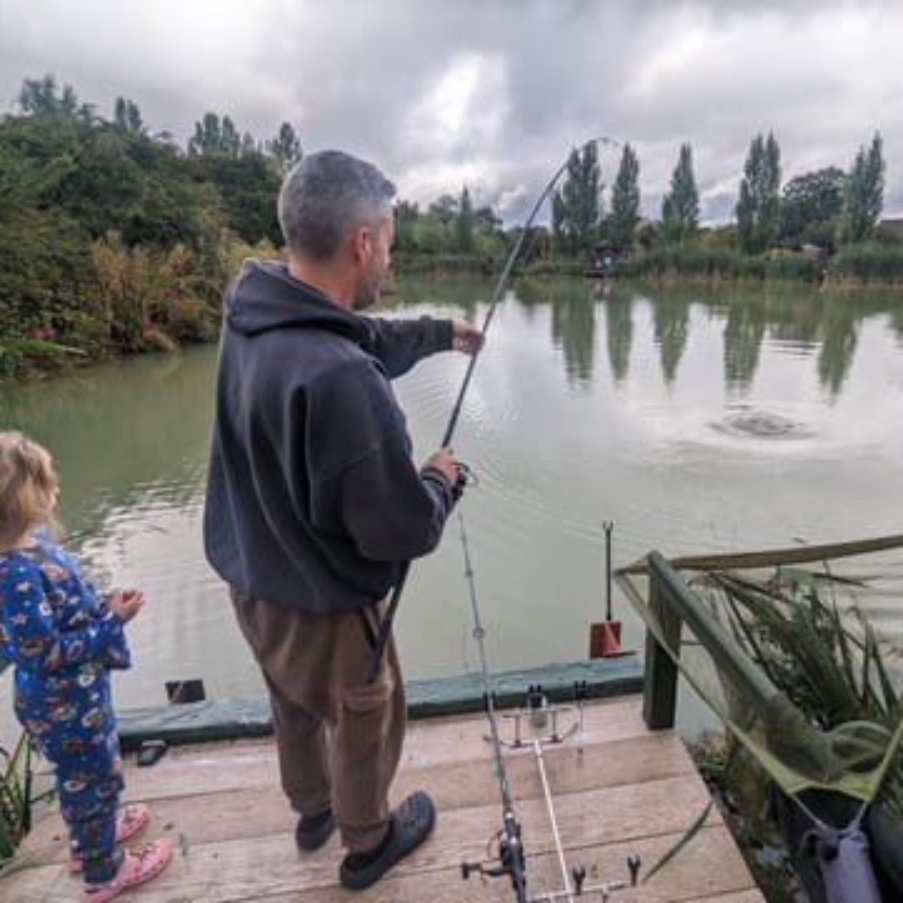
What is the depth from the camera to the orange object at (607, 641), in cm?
238.9
